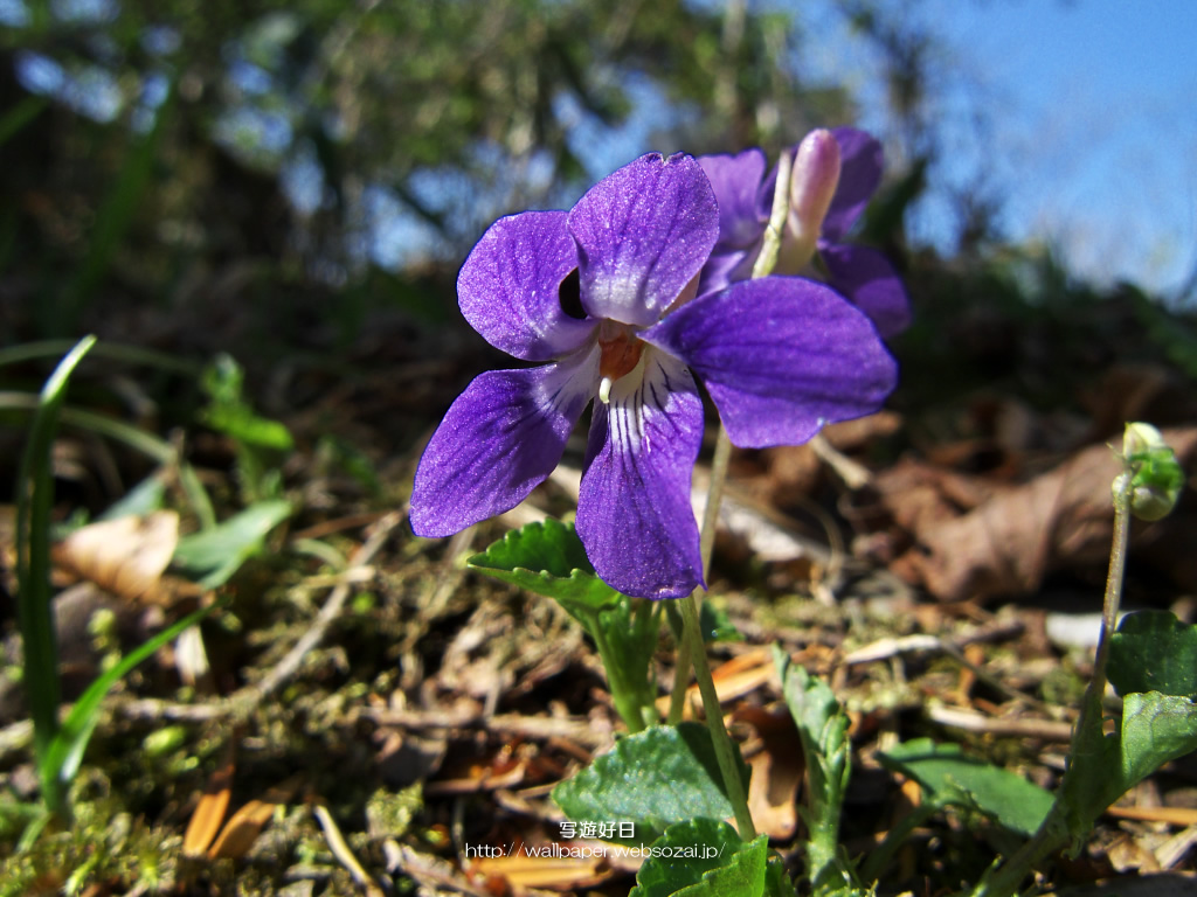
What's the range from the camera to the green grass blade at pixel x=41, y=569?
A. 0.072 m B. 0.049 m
A. 0.072 m
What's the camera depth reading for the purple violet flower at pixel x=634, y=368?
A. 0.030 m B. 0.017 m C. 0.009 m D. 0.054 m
D. 0.054 m
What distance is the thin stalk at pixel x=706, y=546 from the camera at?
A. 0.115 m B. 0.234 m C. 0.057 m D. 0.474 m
C. 0.057 m
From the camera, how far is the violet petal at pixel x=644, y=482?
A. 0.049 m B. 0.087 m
A. 0.049 m
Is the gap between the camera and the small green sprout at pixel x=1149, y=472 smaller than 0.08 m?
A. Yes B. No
A. Yes
